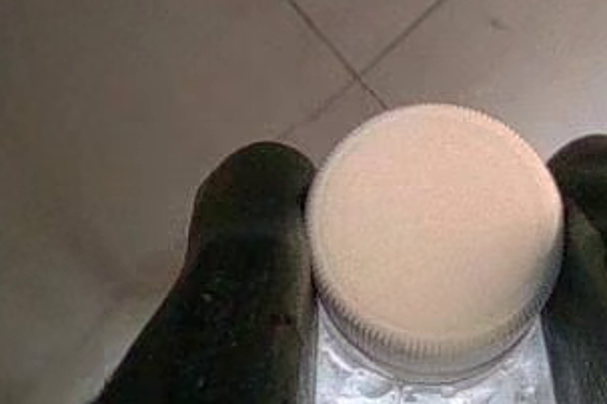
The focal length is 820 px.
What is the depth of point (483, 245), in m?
0.08
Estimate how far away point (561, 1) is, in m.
0.59
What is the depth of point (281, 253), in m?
0.08
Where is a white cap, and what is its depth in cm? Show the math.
Position in the image: (433, 209)
Edge pixels: (332, 153), (532, 320)
Size in pixels = sqrt((532 - 332)^2 + (320 - 153)^2) = 261 px
Real size: about 2.7 cm
Depth = focal length * real size / size in pixels = 820 * 2.7 / 261 = 8.5 cm
